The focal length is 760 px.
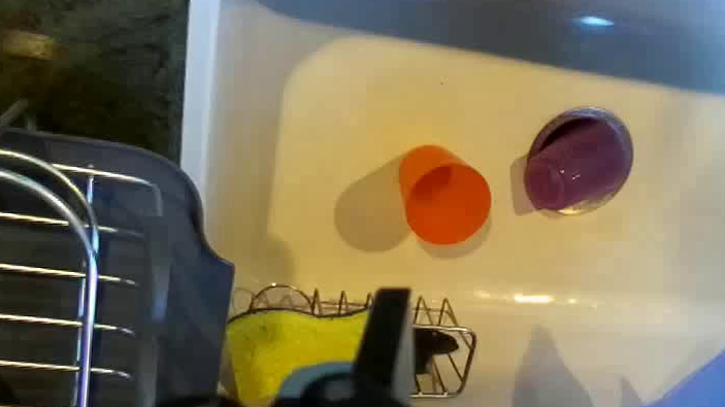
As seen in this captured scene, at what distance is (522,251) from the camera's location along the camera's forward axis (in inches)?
27.41

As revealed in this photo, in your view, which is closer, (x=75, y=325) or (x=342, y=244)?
(x=75, y=325)

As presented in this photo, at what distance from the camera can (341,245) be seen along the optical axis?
0.69 metres

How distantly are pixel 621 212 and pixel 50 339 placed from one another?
47.8 cm

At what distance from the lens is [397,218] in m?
0.68

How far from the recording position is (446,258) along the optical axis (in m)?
0.69

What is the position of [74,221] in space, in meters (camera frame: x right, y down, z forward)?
(-0.143, 0.009, 0.406)

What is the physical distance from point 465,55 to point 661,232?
254 millimetres

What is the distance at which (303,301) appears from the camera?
0.69m

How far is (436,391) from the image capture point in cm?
64.2

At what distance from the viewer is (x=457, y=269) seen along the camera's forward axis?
2.299 ft

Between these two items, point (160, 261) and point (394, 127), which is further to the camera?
point (394, 127)

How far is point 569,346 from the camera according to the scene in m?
0.69

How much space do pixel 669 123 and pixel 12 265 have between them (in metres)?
0.51

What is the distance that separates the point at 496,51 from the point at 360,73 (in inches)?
4.49

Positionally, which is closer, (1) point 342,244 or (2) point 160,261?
(2) point 160,261

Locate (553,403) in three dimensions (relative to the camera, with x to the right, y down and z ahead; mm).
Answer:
(172, 181, 660)

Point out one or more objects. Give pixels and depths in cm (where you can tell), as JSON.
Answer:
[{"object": "yellow sponge", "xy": [285, 346], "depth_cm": 58.1}, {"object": "purple cup", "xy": [578, 164]}, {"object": "metal dish rack", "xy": [85, 357], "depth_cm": 45.5}, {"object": "orange cup", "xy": [447, 197], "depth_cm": 65.9}]
